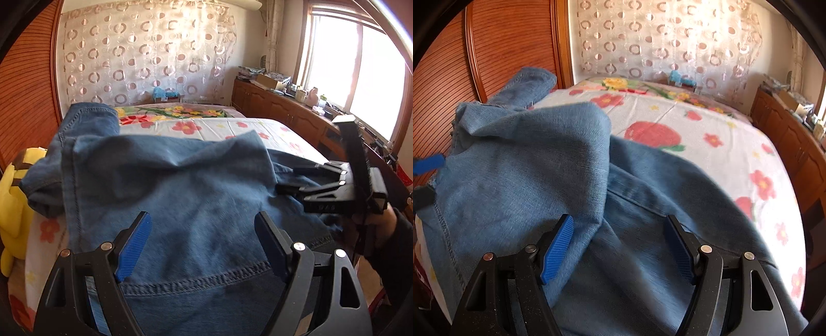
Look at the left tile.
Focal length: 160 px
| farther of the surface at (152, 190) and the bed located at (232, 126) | The bed located at (232, 126) |
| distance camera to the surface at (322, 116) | 109.8 cm |
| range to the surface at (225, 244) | 13.7 cm |
